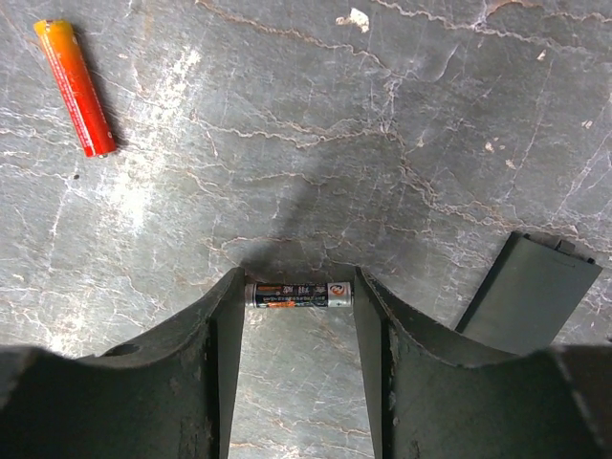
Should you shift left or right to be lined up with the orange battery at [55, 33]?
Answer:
left
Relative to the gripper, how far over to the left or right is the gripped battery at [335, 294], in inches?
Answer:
right: 0.6 inches
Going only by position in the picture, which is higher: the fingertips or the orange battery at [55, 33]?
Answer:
the orange battery at [55, 33]
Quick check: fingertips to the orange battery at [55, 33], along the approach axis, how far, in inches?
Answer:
around 1.7 inches
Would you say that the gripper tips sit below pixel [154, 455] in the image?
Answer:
no
